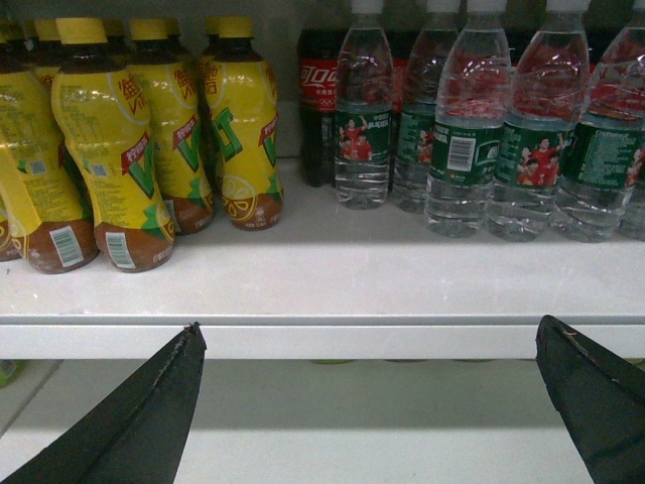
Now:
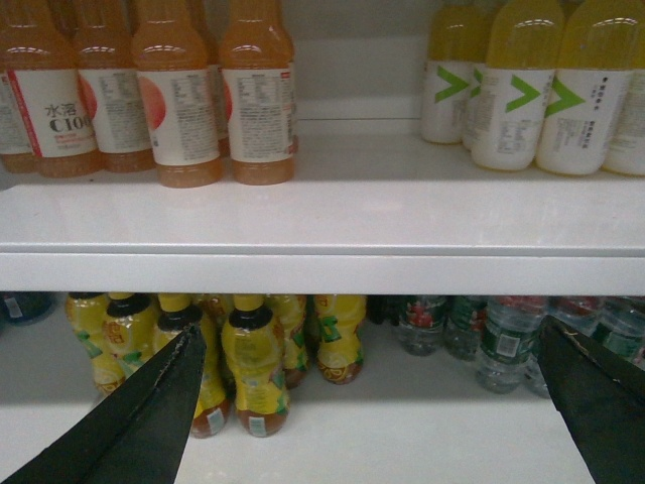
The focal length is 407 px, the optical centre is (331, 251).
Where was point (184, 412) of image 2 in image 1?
on the gripper
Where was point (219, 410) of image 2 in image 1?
[69, 230]
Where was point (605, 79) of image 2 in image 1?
out of view
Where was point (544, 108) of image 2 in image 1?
out of view
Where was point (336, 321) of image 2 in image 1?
[231, 117]
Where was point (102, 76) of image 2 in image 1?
out of view
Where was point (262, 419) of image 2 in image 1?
[123, 236]
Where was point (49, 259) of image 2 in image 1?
out of view
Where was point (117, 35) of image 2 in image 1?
out of view
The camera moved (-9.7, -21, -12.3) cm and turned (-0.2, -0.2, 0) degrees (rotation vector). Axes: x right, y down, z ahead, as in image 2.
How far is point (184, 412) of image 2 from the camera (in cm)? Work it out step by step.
In image 1: it moves with the camera, so can't triangulate
Estimated depth ≈ 8.7 cm
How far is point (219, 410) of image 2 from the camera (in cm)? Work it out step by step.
In image 1: (69, 230)
Lens distortion: small
With the camera's turn undone = (69, 230) rotated by (0.2, 0.2, 0) degrees = (71, 229)
Disparity in y = 229 - 410 = -181 px
Pixels from centre = 229 - 251 = -22 px
Depth = (focal length · move down - pixels from centre · move ahead) / disparity = (407 · (-21) - (-22) · (-12.3)) / (-181) = (-8547 - 270.6) / (-181) = -8817.6 / (-181) = 48.7 cm
